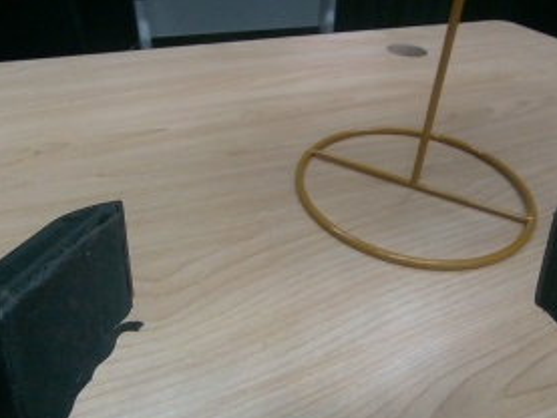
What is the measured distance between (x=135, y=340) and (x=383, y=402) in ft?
0.37

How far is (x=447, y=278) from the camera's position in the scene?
23.3cm

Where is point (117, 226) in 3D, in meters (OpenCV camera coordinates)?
(-0.031, 0.003, 0.085)

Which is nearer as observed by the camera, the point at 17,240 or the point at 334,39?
the point at 17,240

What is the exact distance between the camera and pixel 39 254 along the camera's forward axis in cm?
7.0

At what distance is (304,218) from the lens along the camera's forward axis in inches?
10.69

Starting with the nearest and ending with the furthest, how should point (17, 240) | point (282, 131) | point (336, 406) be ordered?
1. point (336, 406)
2. point (17, 240)
3. point (282, 131)

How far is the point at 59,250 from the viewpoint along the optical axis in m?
0.07

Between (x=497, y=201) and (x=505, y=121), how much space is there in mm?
138

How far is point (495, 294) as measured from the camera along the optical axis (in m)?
0.22

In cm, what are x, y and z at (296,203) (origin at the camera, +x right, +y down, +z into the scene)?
(1.2, -0.3, 28.2)

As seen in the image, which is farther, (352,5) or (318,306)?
(352,5)

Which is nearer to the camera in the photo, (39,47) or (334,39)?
(334,39)

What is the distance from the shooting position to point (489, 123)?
384mm

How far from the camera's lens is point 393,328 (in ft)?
0.68

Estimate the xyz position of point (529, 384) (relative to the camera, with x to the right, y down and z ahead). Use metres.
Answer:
(0.109, 0.076, 0.185)

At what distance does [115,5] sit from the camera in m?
1.63

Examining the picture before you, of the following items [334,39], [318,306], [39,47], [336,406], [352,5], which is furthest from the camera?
[352,5]

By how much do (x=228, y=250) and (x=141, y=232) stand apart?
0.05 metres

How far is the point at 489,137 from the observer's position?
0.36m

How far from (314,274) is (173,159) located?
14.8 centimetres

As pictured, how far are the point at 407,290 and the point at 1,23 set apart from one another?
6.570ft

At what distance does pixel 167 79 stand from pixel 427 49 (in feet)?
1.06
